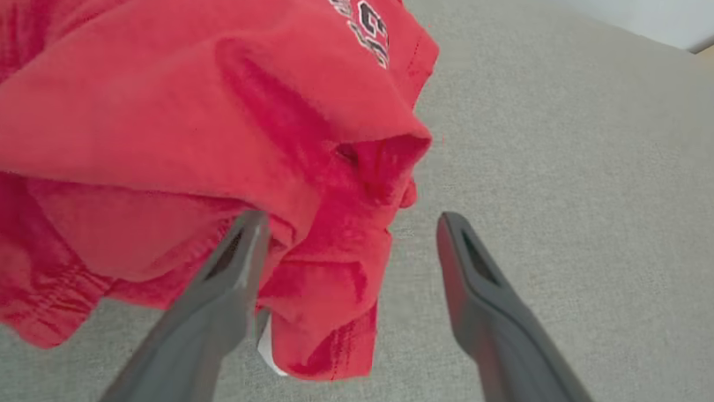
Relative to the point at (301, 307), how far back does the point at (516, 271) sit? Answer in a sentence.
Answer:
It's 126 mm deeper.
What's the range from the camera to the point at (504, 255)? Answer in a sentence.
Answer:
It's about 278 mm away.
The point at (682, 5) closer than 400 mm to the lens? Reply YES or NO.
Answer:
NO
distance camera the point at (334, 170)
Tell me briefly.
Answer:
Around 138 mm.
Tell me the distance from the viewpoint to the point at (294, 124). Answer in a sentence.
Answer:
It's roughly 124 mm from the lens.
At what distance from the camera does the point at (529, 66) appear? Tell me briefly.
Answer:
About 363 mm from the camera.
